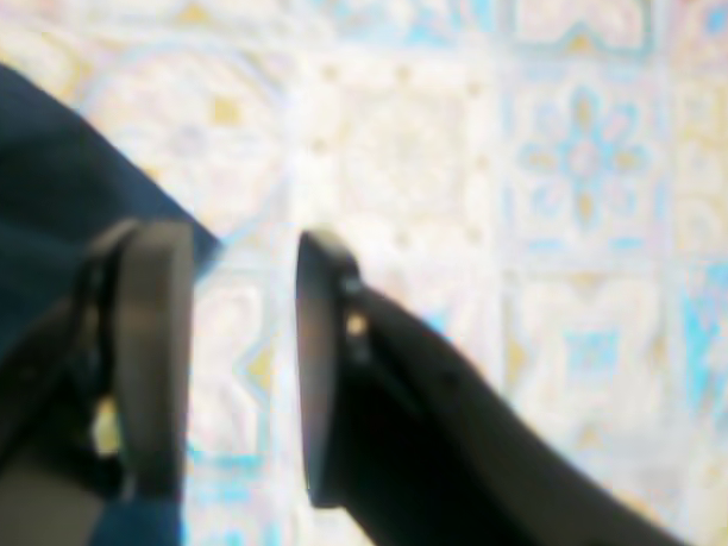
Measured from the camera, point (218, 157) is 9.3 inches away.
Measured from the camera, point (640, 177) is 12.1 inches away.
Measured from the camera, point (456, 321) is 10.4 inches away.
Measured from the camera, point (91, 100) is 8.7 inches away.
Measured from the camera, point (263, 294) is 9.3 inches away.
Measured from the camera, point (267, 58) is 9.9 inches away.
